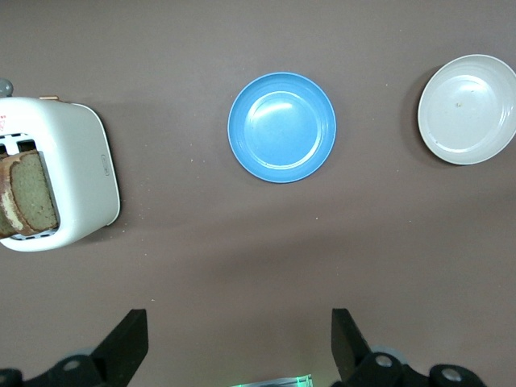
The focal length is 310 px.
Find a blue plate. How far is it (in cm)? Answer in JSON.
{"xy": [282, 124], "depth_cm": 58.5}
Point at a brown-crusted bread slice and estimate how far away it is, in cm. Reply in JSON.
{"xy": [26, 201], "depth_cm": 39.8}
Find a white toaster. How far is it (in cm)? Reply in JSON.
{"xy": [67, 133], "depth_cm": 46.2}
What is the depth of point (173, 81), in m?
0.574
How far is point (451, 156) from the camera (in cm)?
59.8
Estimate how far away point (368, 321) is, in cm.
67.7
